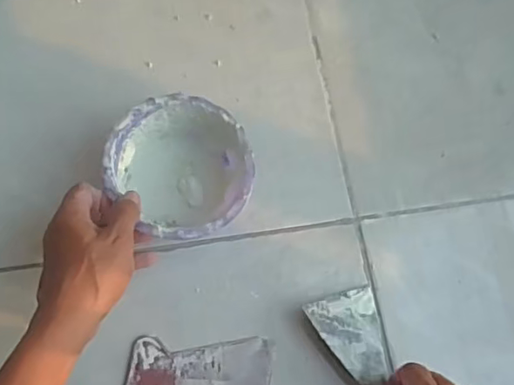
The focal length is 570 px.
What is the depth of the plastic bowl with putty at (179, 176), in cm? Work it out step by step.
Endpoints: (102, 166), (255, 166)
Physical size: about 13.6 cm
Size in pixels = 255 - 102 = 153 px
Distance from the camera = focal length * physical size / size in pixels = 570 * 13.6 / 153 = 50.7 cm
